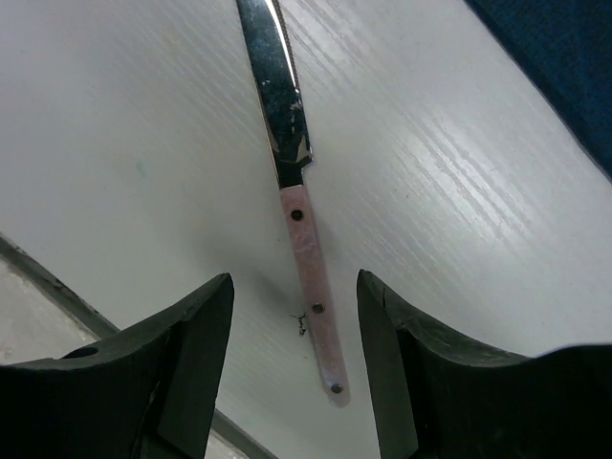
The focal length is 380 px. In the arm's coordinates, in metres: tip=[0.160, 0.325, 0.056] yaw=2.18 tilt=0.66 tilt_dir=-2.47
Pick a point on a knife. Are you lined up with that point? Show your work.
Knife: at (266, 40)
Where the gripper would land, going straight down: (299, 260)
Gap right in the image ≈ -0.012 m
Gap up in the image ≈ 0.093 m
Image right, in the arm's axes = (cos(yaw), sin(yaw)) = (cos(2.18), sin(2.18)) = (-0.572, 0.820)
Image up, in the arm's axes = (-sin(yaw), cos(yaw)) = (-0.820, -0.572)
Move = gap right · image right + gap up · image up = -0.012 · (-0.572, 0.820) + 0.093 · (-0.820, -0.572) = (-0.069, -0.063) m
Goal = tip + move = (0.160, 0.325) + (-0.069, -0.063) = (0.091, 0.262) m
Length of the move = √((-0.069)² + (-0.063)²) = 0.093 m
Lined up (within 0.02 m)? 0.093 ≥ 0.02, so no
